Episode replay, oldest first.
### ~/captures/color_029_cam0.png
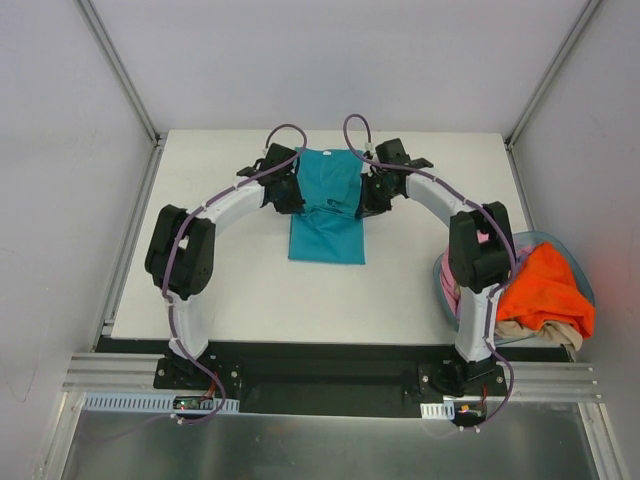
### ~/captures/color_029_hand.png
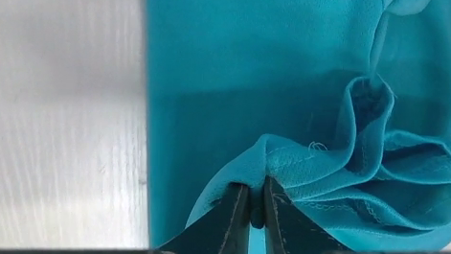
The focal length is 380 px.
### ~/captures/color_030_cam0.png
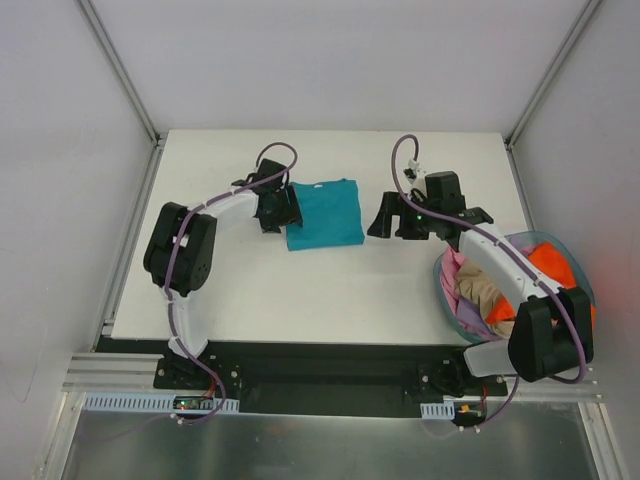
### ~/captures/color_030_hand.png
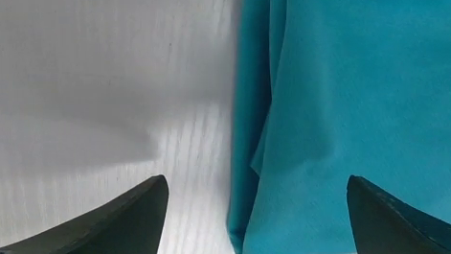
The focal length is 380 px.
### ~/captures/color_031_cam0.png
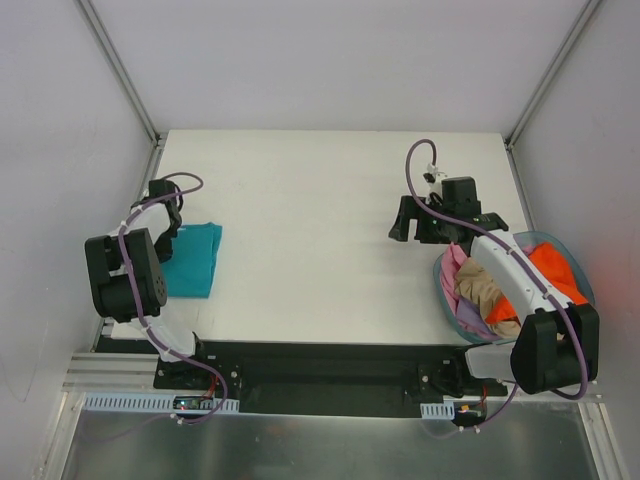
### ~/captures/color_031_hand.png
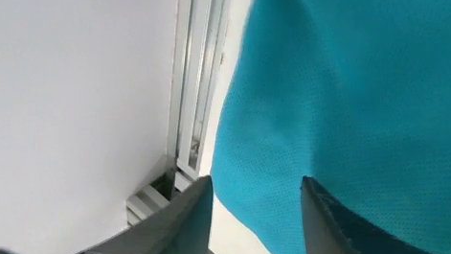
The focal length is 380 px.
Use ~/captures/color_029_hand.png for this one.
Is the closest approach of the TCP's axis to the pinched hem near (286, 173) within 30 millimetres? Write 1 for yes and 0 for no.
1
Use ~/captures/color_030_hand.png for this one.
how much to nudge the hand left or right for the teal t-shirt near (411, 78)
For the teal t-shirt near (411, 78): 76 millimetres right.
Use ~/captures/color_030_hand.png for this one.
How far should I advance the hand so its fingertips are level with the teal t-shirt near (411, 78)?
58 millimetres in the pointing direction.
